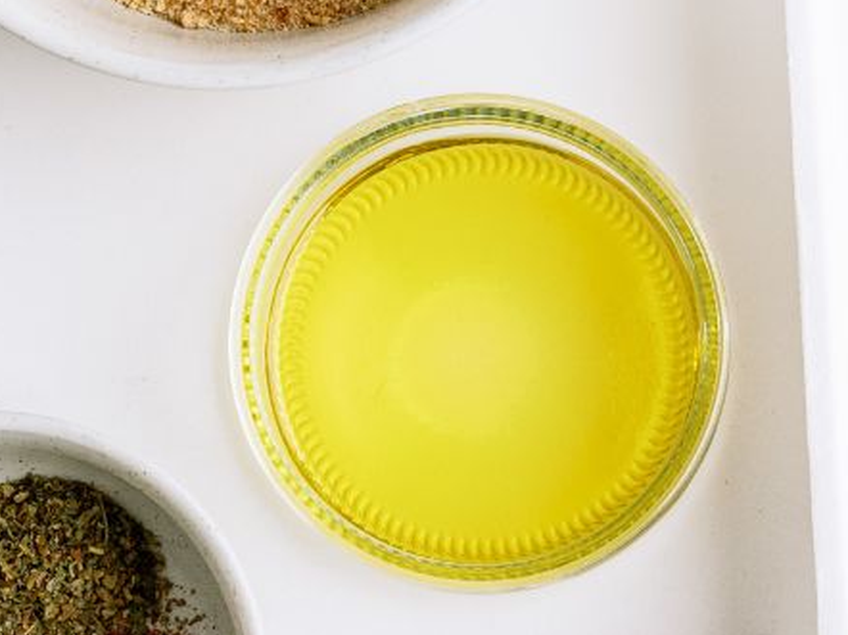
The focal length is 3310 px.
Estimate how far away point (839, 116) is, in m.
0.56
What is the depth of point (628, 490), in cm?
56.2
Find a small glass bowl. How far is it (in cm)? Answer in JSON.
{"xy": [311, 217], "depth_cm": 57.1}
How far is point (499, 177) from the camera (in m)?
0.57
